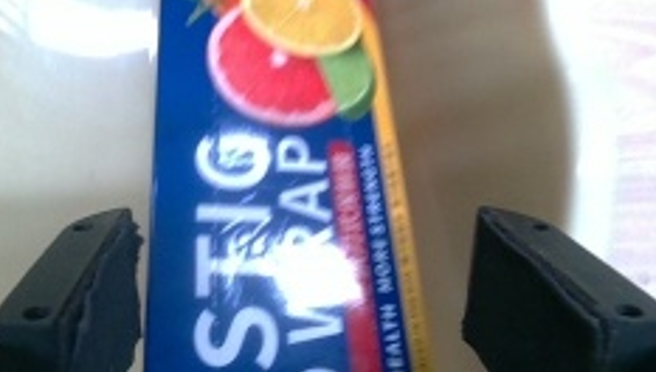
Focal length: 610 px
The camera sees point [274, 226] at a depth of 12.1 cm.
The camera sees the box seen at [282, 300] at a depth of 11.6 cm.
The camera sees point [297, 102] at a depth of 13.4 cm.
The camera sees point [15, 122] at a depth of 22.2 cm.
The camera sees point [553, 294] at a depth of 8.0 cm.
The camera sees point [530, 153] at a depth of 12.2 cm.
